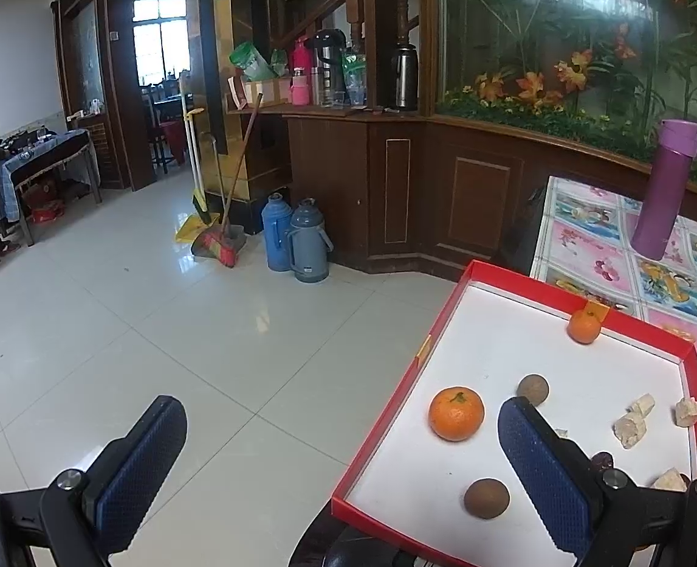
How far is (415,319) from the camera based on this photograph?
152.9cm

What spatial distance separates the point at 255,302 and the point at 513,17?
1639mm

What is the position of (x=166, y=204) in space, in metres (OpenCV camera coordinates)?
(-1.453, -0.636, 2.715)

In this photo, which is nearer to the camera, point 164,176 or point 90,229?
point 90,229

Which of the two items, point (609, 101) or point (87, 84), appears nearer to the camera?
point (609, 101)

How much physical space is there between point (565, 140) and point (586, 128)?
118mm

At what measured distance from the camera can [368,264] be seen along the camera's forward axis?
1.762 m

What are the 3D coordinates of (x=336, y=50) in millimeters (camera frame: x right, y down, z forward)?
(-51, -1114, 1550)

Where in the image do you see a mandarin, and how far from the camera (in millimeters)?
[456,413], 212 millimeters

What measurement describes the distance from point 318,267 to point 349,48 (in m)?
1.063

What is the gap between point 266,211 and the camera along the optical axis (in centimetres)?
171.1

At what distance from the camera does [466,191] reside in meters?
1.488

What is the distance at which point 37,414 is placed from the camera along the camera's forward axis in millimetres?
1052

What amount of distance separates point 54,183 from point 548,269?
4209 mm

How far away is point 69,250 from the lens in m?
2.189

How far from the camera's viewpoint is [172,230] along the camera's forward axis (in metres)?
2.319

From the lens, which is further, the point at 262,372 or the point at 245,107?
the point at 245,107

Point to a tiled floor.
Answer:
[104, 334]

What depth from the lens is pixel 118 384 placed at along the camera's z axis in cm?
123.2
